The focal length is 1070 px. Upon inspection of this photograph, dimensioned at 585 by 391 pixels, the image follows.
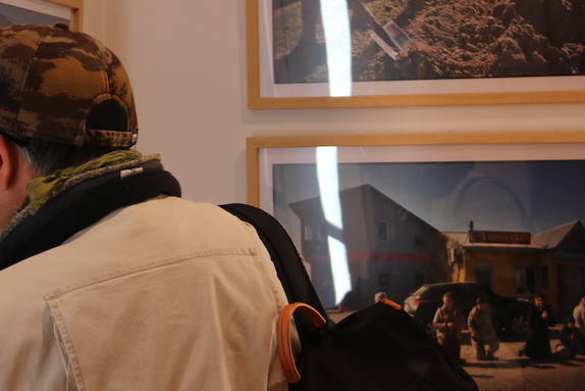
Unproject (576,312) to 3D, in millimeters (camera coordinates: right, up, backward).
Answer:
(721, -298, -2833)

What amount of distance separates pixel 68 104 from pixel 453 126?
161 centimetres

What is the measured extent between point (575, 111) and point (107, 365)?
1851mm

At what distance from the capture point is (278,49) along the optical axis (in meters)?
2.91

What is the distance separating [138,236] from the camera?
137cm

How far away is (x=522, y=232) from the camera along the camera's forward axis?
2830 millimetres

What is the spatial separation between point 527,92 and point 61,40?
5.41 ft

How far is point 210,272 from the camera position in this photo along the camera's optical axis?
1.39 m

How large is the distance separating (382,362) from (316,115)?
1555 mm

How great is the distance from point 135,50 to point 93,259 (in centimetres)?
174

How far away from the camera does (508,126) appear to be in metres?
2.83

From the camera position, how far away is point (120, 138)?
1484 millimetres

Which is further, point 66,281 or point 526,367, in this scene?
point 526,367

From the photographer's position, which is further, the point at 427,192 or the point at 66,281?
the point at 427,192

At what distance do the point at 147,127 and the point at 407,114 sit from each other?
2.35 ft

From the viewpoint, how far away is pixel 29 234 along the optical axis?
1.41 metres

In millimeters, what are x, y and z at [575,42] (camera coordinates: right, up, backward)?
(722, 394, -2813)

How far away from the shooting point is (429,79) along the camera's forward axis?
285 cm

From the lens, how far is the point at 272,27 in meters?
2.91

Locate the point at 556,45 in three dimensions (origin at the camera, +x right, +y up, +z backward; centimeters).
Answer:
(68, 39, -282)

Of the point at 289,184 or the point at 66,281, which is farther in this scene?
the point at 289,184
